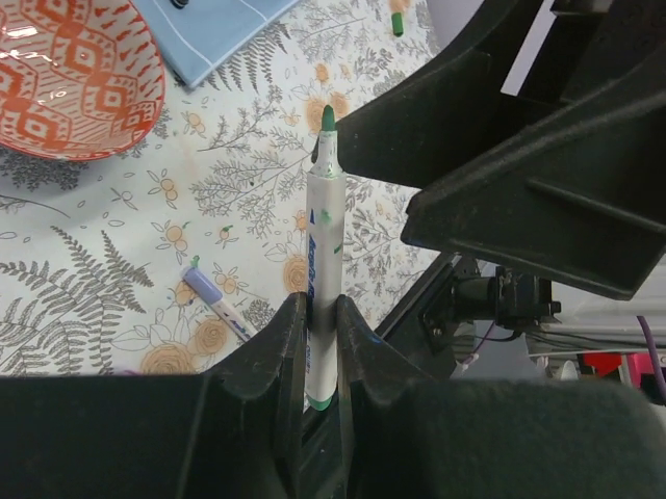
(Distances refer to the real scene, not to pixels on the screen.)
How far does the spot at (400, 142) sit from the spot at (362, 35)? -> About 41.6 cm
How much is the distance from the spot at (298, 88) to the spot at (498, 317)? -> About 37.5 cm
What distance is the spot at (624, 374) from the camera at? -> About 136.2 cm
